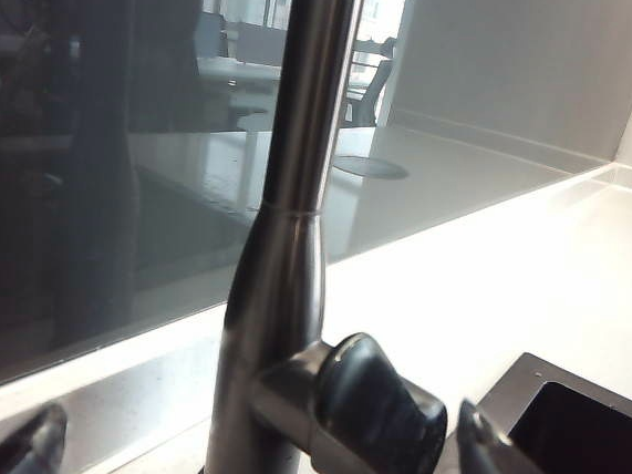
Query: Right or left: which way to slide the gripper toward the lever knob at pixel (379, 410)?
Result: right
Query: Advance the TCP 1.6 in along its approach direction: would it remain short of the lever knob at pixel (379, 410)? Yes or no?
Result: no
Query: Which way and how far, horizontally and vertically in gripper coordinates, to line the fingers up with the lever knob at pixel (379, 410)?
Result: 1.0 in right, 0.9 in down
